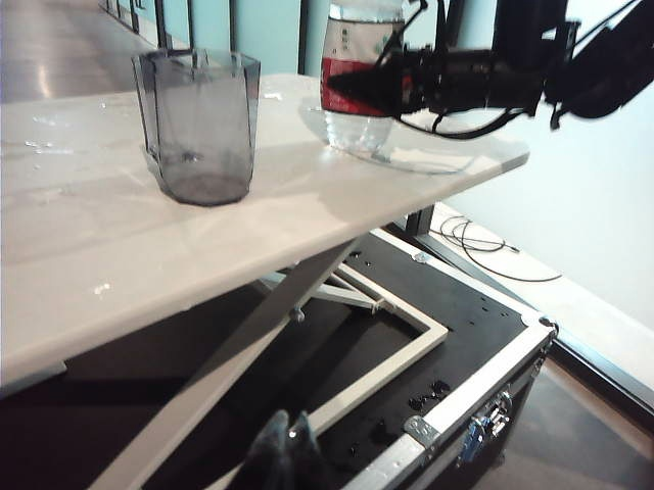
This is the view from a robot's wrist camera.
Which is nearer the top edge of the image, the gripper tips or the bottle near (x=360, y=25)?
the bottle near (x=360, y=25)
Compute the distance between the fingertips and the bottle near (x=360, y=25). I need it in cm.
41.2
